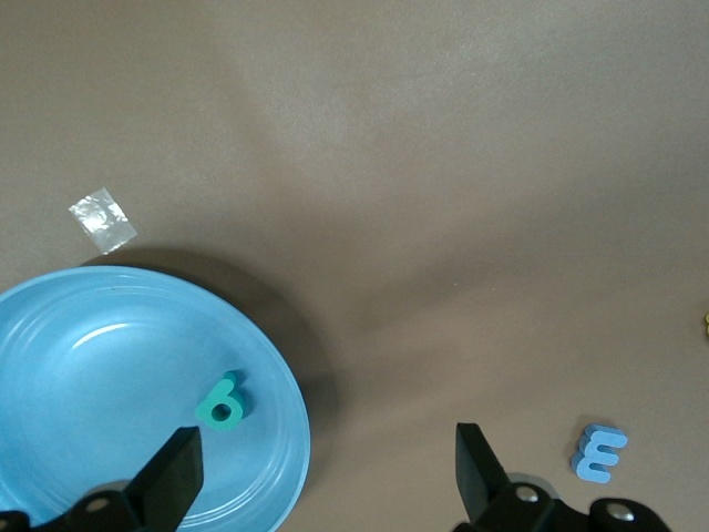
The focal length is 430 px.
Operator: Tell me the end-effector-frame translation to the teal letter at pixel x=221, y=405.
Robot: Left: 7.1 centimetres, down: 2.5 centimetres, forward: 8.6 centimetres.
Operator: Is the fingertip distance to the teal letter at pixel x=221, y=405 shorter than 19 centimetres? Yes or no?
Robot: Yes.
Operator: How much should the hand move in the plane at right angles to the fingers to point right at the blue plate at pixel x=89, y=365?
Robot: Left: 14.5 centimetres, up: 0.1 centimetres.
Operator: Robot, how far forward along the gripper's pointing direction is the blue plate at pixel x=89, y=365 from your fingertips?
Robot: Around 8.1 centimetres.
